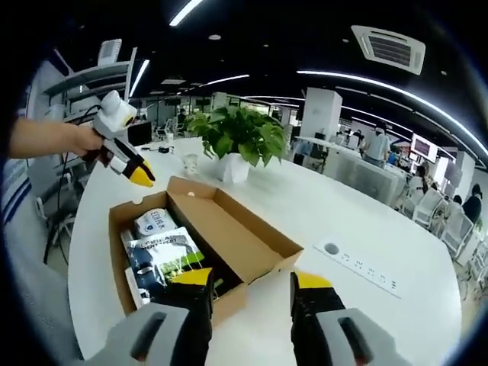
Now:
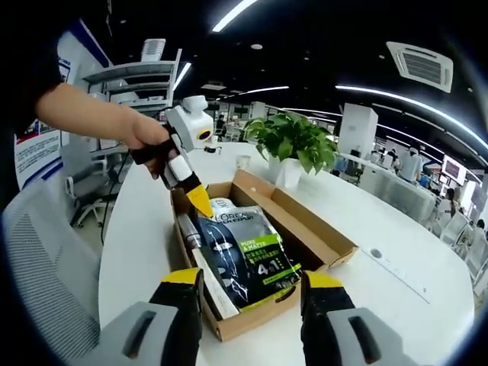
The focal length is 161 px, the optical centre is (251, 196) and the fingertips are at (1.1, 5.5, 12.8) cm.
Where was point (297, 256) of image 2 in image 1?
[219, 272]
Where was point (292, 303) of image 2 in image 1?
[226, 315]
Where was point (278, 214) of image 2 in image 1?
[217, 219]
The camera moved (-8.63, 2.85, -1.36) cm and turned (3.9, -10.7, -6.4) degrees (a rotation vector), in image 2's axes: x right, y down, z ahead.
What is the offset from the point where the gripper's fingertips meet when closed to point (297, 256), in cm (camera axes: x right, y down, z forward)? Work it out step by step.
Match in image 1: (219, 272)
Lens distortion: too large to triangulate
Depth ≈ 22.3 cm
Right of the camera ≈ 7.0 cm
Down from the camera ≈ 9.0 cm
From the fingertips = (right, down, depth) − fingertips = (7.0, 9.0, 22.3) − (1.1, 5.5, 12.8) = (5.9, 3.5, 9.5) cm
Between the fingers? no
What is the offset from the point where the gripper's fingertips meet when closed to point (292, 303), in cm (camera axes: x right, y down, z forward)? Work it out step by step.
Match in image 1: (226, 315)
Lens distortion: too large to triangulate
Depth ≈ 18.3 cm
Right of the camera ≈ 5.7 cm
Down from the camera ≈ 14.8 cm
From the fingertips = (right, down, depth) − fingertips = (5.7, 14.8, 18.3) − (1.1, 5.5, 12.8) = (4.6, 9.3, 5.5) cm
Between the fingers? no
